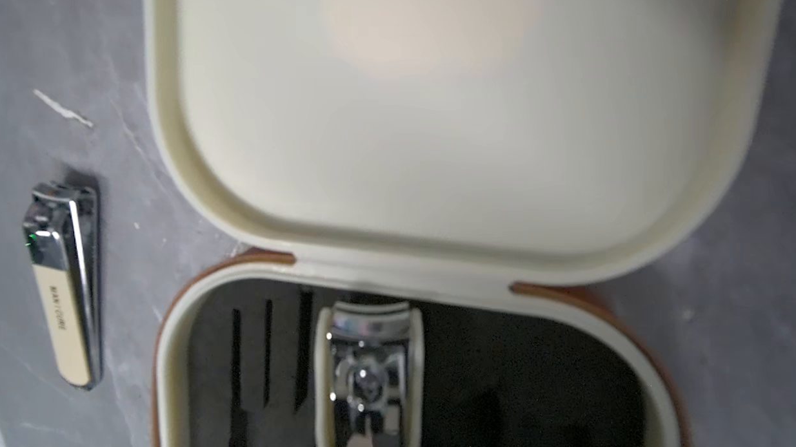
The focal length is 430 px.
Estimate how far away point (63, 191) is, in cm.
11.0
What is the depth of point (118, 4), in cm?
10.2
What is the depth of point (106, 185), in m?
0.114
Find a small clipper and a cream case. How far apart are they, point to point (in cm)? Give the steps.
Small clipper: at (60, 219), depth ≈ 10.9 cm
Cream case: at (460, 46), depth ≈ 8.1 cm
Offset in the image plane ≈ 9.7 cm
Depth offset = 10.9 − 8.1 = 2.8 cm
Total distance = √(offset in the image plane² + depth offset²) = √(9.7² + 2.8²) = 10.1 cm
